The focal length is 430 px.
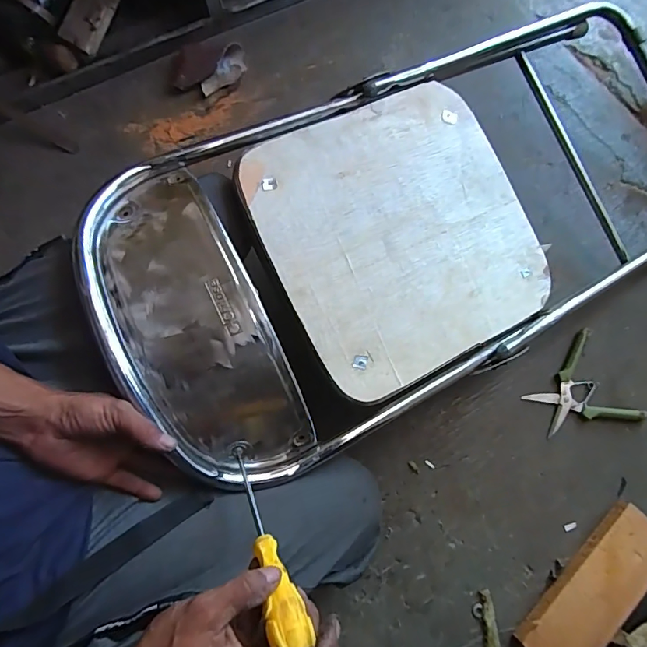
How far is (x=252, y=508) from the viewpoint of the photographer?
486 millimetres

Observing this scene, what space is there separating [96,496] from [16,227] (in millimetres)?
589

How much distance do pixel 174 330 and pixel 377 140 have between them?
1.229ft

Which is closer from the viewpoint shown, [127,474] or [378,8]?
[127,474]

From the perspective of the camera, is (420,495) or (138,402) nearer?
(138,402)

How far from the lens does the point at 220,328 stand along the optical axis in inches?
18.53

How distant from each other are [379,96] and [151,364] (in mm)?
465

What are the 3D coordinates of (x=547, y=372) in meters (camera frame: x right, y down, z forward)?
(0.353, 0.077, 0.672)

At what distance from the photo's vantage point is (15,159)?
0.820 metres

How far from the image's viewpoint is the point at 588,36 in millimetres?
1049

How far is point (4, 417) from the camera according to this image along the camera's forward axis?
398 millimetres

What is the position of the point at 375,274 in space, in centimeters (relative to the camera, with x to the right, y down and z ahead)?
(7.0, -6.6, 57.5)

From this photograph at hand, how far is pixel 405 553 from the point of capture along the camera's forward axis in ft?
2.014

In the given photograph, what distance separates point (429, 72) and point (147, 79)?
57.7 cm

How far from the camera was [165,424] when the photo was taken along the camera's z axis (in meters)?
0.464

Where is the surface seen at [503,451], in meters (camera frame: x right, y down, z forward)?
(0.271, 0.191, 0.648)

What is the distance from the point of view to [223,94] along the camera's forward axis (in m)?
0.855

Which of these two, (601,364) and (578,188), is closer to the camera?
(601,364)

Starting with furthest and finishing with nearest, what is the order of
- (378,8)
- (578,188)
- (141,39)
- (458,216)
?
(378,8) > (141,39) > (578,188) > (458,216)

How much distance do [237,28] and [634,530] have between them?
1.128m

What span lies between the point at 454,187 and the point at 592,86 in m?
0.498

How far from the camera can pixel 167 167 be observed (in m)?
0.533

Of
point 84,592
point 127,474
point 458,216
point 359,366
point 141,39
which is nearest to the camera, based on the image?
point 84,592
